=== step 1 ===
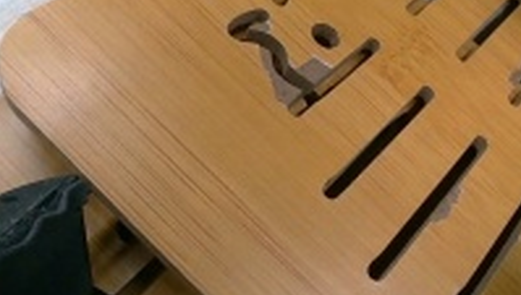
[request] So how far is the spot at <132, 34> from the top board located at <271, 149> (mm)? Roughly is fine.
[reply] Straight line: 33 millimeters.
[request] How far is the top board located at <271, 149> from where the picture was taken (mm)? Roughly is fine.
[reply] 103 millimeters from the camera.
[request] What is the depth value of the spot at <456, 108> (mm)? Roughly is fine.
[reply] Depth: 119 millimeters.
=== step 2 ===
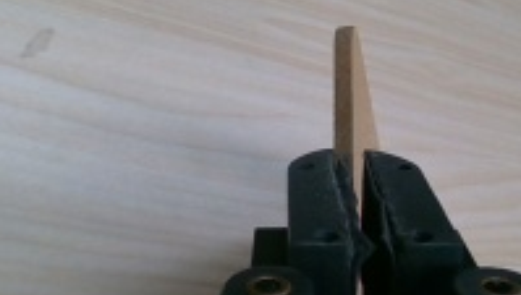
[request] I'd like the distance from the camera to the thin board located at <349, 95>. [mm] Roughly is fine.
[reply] It's 126 millimeters away.
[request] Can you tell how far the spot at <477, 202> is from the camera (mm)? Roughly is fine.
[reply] I'd say 277 millimeters.
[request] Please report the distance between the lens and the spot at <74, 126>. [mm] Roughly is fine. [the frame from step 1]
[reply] 95 millimeters or so.
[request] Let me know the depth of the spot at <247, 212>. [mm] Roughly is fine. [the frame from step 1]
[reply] Roughly 96 millimeters.
